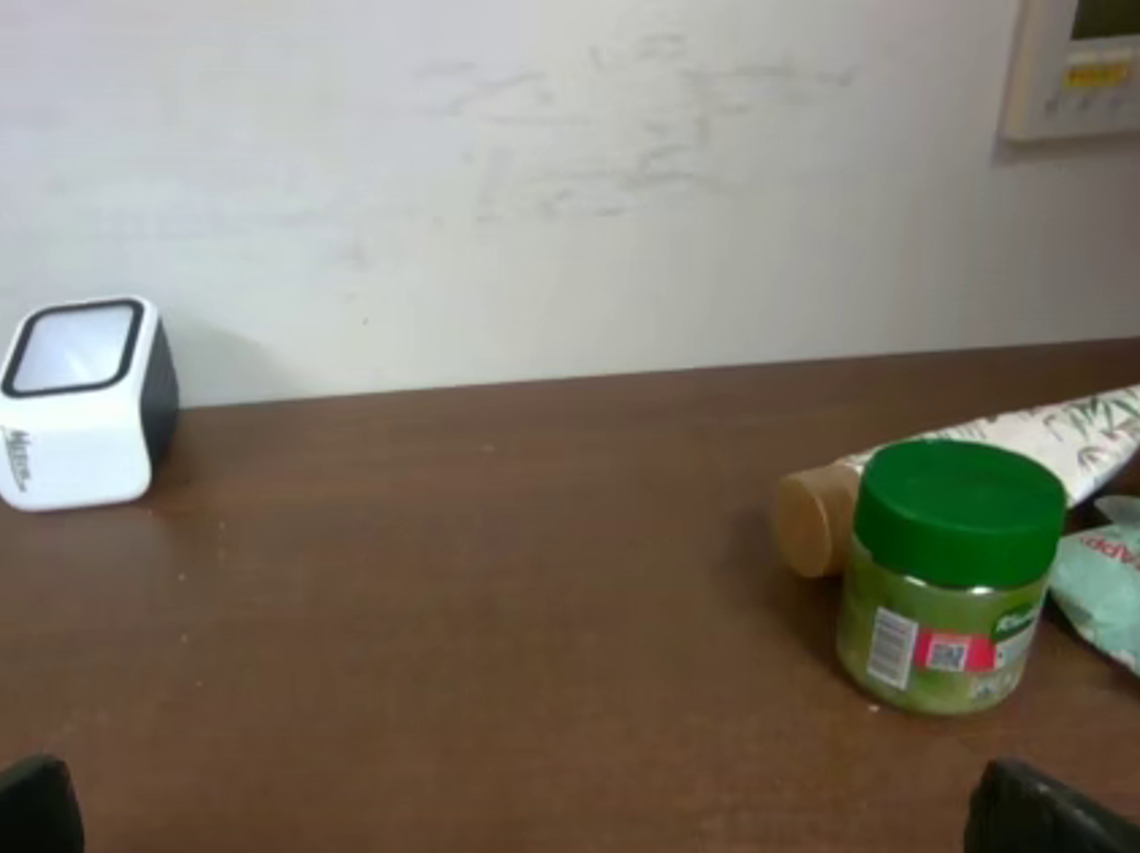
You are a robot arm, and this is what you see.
If the photo were flipped horizontally, which side would the tube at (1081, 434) be on, left or right? left
Would swinging the camera right bring the green-lidded jar closer to the middle of the image? yes
